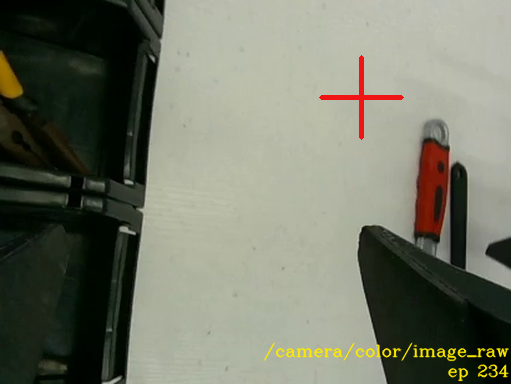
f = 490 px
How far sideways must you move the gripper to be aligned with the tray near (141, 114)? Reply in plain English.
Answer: Measured sideways from the fingers, the position of the tray near (141, 114) is 53 millimeters left.
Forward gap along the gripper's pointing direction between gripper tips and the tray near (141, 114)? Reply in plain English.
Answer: The fingertips would draw level with the tray near (141, 114) after a forward move of 158 millimeters.
